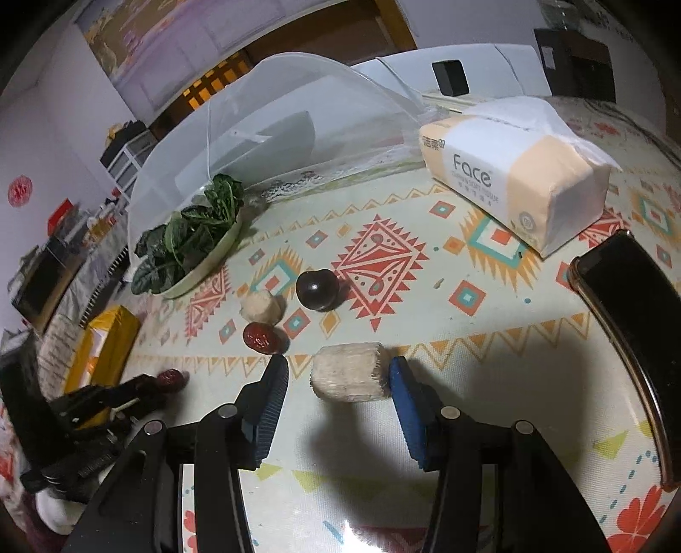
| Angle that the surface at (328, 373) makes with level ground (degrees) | 11 |
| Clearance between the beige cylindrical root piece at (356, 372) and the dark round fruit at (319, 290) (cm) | 4 |
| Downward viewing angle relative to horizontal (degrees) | 42 |
